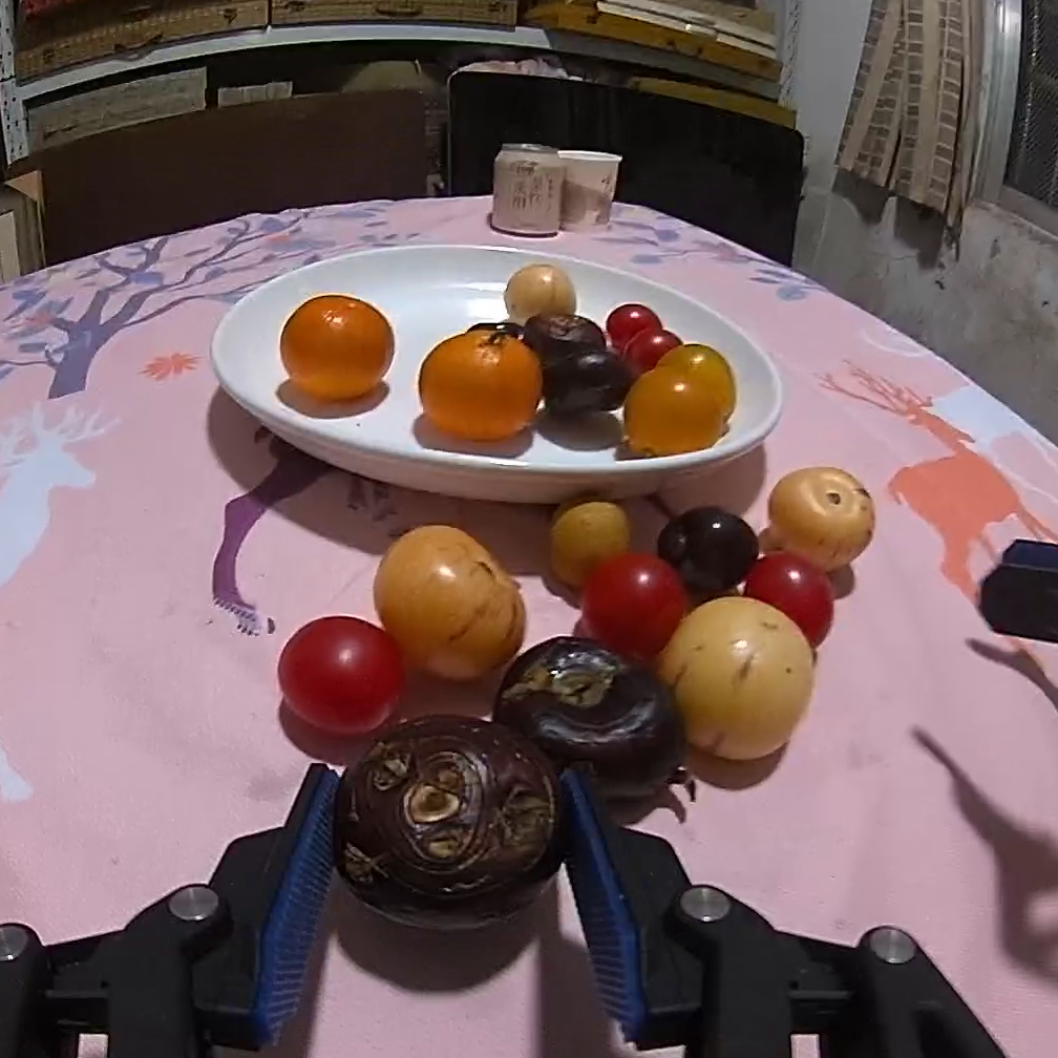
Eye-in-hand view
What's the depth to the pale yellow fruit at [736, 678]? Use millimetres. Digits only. 139
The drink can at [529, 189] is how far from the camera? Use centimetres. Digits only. 49.4
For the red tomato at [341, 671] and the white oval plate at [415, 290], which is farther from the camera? white oval plate
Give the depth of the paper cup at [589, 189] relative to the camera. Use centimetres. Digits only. 51.7
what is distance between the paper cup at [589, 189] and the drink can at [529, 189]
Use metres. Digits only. 0.072
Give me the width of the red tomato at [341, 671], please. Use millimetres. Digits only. 30
